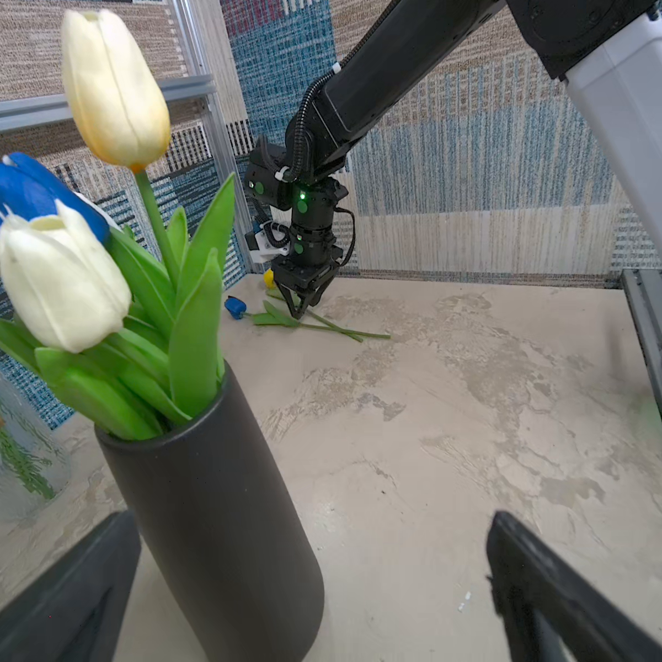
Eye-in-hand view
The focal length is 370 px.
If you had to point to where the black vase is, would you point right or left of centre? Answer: left
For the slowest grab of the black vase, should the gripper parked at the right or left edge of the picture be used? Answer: right
